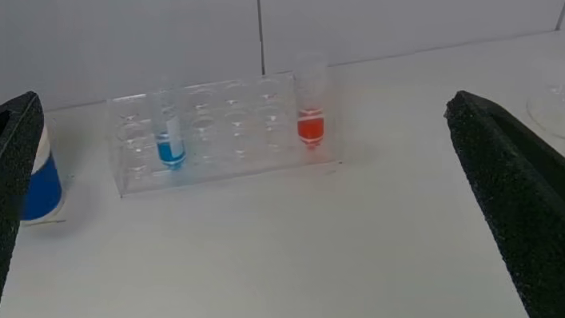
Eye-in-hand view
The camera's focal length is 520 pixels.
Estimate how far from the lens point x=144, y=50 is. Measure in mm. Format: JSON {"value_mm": 627}
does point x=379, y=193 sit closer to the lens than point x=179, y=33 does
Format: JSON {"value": true}
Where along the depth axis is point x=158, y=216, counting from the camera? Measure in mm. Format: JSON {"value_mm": 514}
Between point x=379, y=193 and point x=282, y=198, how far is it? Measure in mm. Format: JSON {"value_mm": 95}
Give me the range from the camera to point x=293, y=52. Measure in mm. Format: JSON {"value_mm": 679}
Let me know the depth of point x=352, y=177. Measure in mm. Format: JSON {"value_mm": 544}
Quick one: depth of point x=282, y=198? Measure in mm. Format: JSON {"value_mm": 527}
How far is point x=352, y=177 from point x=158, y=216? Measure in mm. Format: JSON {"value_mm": 201}
